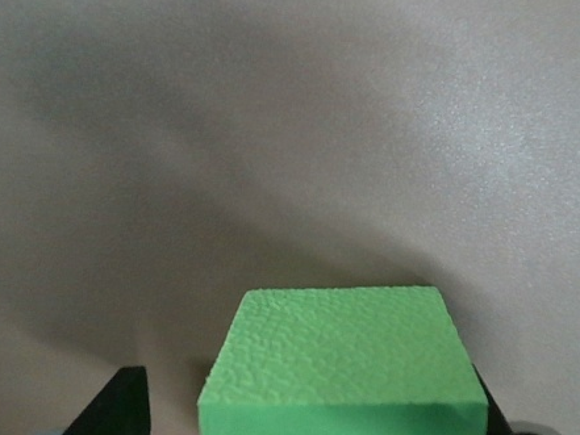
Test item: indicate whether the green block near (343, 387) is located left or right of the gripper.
right
